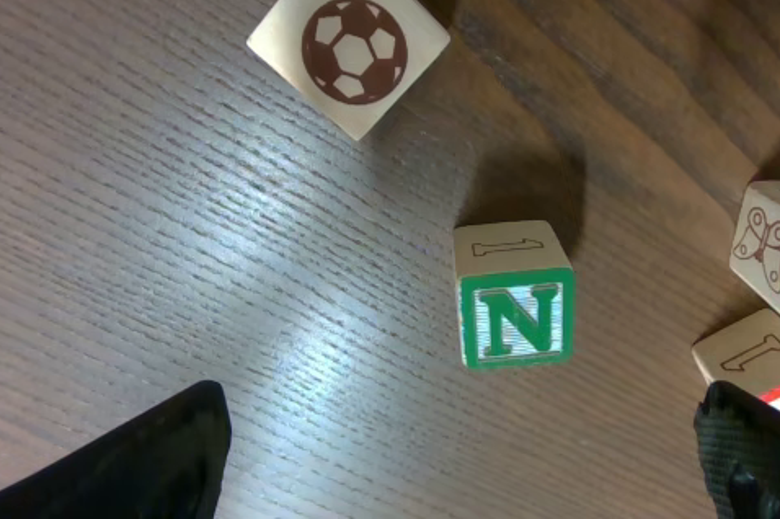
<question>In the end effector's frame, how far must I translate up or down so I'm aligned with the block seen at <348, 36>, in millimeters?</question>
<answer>up 59</answer>
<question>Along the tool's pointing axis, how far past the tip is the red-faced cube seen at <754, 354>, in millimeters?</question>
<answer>59</answer>
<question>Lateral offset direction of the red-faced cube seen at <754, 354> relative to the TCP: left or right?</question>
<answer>right</answer>
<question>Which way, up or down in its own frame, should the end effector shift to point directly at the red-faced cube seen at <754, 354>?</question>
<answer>down</answer>
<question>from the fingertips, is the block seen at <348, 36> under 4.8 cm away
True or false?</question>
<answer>false</answer>
